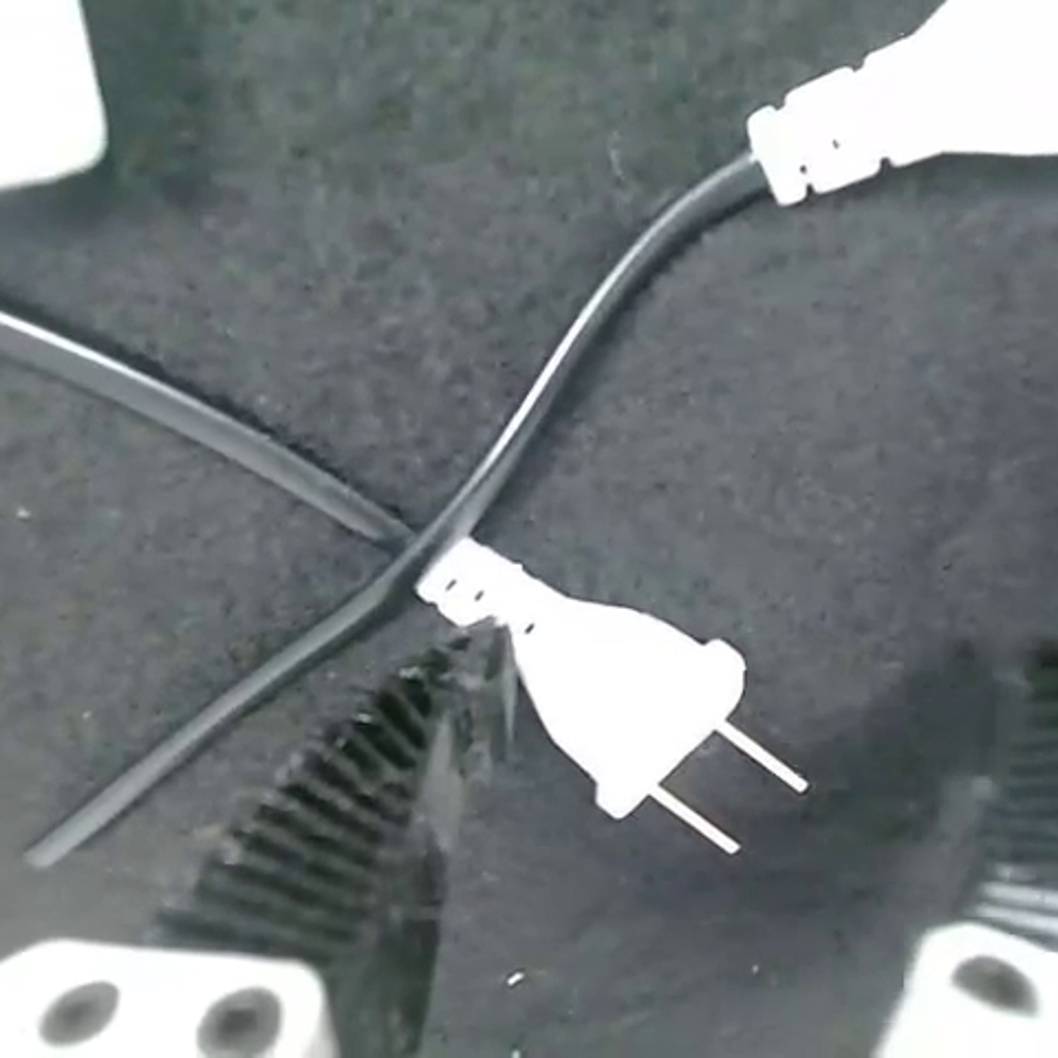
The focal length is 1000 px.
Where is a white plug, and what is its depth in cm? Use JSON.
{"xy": [627, 693], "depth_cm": 12.2}
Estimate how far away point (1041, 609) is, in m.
0.118
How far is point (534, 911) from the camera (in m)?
0.140
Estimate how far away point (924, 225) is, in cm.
9.8
